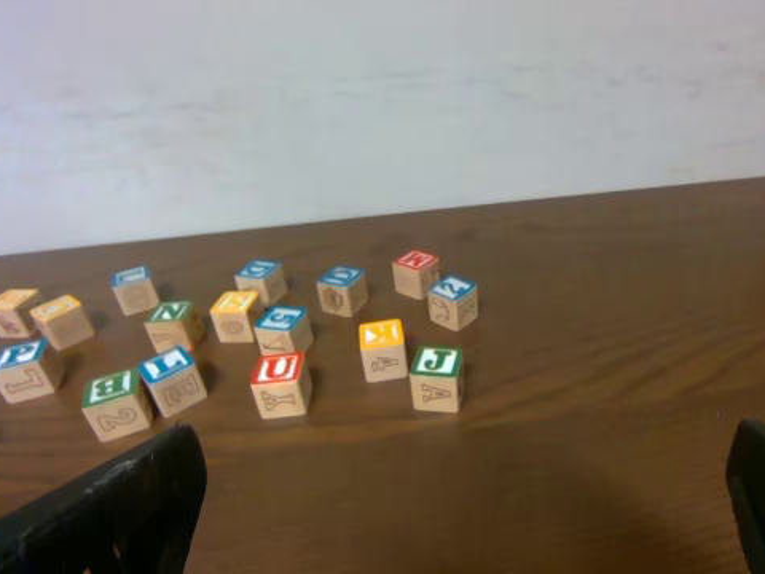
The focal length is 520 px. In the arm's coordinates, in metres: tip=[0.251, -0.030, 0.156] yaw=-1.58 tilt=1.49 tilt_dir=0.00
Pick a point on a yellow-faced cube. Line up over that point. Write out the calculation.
Yellow-faced cube: at (236, 308)
Where the gripper would land: below the picture
Error right in the picture ≈ -0.181 m
Error up in the picture ≈ 0.272 m
Picture right, in the arm's axes = (cos(yaw), sin(yaw)) = (cos(-1.58), sin(-1.58)) = (-0.009, -1.000)
Picture up, in the arm's axes = (-sin(yaw), cos(yaw)) = (1.000, -0.009)
Move = error right × picture right + error up × picture up = -0.181 × (-0.009, -1.000) + 0.272 × (1.000, -0.009) = (0.274, 0.179) m
Goal = tip + move = (0.251, -0.030) + (0.274, 0.179) = (0.525, 0.149) m
Distance to move = √(0.274² + 0.179²) = 0.327 m
Lined up to begin with (within 0.02 m)? 0.327 ≥ 0.02, so no
